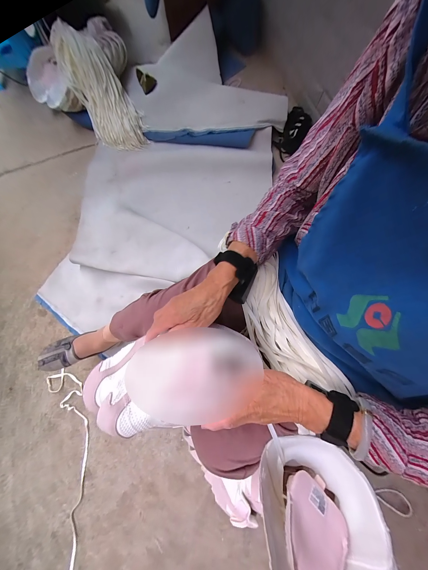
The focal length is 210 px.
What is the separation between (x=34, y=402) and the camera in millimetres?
714

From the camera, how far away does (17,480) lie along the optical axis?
66.6 centimetres

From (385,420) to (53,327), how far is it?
0.948m

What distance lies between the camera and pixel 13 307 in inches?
30.85

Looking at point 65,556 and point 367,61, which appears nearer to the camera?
point 367,61

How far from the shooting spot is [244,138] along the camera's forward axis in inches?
36.79

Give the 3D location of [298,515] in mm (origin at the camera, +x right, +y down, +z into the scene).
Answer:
(112, 304, 276)

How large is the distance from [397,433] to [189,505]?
702 mm

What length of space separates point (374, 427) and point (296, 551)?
0.173 m

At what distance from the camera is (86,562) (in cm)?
61.5

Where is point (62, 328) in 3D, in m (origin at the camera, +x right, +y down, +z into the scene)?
(-0.555, 0.160, 0.766)

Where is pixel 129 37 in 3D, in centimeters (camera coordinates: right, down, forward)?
(-59.1, -174.4, 146.7)

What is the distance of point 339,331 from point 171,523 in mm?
804

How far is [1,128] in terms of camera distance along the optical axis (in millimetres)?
1103

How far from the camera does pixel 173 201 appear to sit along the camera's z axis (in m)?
0.923

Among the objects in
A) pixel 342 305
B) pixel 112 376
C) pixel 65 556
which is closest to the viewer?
pixel 342 305

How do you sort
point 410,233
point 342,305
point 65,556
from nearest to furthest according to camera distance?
point 410,233, point 342,305, point 65,556

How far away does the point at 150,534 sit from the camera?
0.617 metres

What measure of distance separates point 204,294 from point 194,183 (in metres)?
0.770

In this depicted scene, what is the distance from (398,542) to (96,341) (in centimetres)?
106.9

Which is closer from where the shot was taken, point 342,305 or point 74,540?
point 342,305

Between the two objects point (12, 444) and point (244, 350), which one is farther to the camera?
point (12, 444)

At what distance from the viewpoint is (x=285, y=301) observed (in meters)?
0.379
